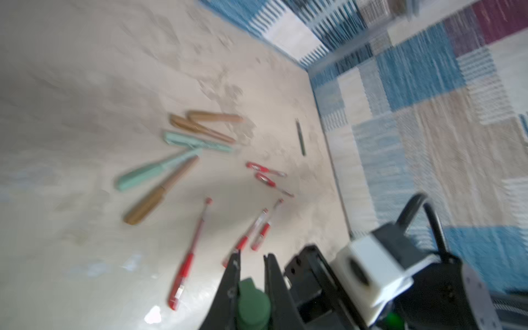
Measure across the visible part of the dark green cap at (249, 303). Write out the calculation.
Physical span ≈ 1.2 cm
Edges: (237, 303), (270, 303)
Span in pixels = 270 - 237 = 33 px
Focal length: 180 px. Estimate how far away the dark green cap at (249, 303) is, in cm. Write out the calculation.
Distance from the camera = focal length * physical span / span in pixels = 180 * 1.2 / 33 = 6.5 cm
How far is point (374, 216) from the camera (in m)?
0.74
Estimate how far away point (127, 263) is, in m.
0.23
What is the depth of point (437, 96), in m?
0.61
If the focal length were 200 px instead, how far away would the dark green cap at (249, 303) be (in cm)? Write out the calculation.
Distance from the camera = focal length * physical span / span in pixels = 200 * 1.2 / 33 = 7.3 cm
